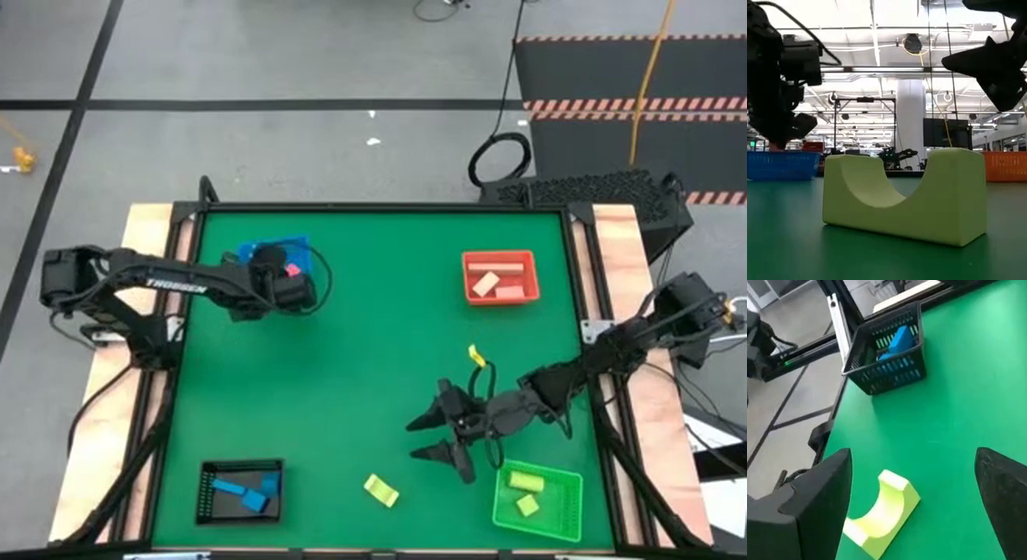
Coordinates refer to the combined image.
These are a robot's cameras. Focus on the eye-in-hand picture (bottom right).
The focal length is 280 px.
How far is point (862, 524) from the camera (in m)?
0.22
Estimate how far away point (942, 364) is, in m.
0.37
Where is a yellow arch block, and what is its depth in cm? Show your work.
Position in the image: (882, 513)
Opposite edges: (857, 545), (905, 478)
Apparent span = sqrt((905 - 857)^2 + (545 - 478)^2) = 82 px
Physical span ≈ 6.0 cm
Depth = focal length * physical span / apparent span = 280 * 6.0 / 82 = 20.5 cm
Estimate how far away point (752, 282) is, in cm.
449.9
